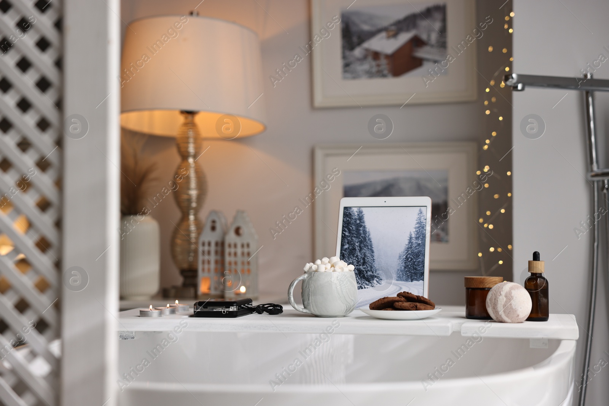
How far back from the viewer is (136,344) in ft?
3.53

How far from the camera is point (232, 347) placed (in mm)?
1095

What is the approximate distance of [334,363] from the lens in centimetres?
111

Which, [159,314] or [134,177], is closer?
[159,314]

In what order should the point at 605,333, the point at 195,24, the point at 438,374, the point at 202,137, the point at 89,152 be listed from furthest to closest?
the point at 202,137
the point at 195,24
the point at 605,333
the point at 438,374
the point at 89,152

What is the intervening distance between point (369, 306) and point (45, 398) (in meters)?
0.60

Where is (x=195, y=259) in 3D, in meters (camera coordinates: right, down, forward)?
(-0.39, 0.20, 1.94)

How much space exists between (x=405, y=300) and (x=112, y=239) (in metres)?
0.55

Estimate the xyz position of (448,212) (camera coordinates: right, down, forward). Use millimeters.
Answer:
(507, 32, 1911)

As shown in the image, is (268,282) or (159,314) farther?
(268,282)

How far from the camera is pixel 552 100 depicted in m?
1.52

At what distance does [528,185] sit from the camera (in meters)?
1.52

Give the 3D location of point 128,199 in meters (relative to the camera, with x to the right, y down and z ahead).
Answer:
(-0.64, -0.01, 1.96)

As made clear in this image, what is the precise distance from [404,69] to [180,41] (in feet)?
2.60

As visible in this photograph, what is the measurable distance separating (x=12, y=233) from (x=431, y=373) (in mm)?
795

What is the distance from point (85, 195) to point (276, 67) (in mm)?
1358

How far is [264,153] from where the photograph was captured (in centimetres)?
207

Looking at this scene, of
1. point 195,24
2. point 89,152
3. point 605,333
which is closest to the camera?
point 89,152

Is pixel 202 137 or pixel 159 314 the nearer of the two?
pixel 159 314

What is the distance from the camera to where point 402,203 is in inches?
52.6

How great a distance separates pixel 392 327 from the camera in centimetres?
98

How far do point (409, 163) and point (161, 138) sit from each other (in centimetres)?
97

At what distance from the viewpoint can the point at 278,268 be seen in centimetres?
204
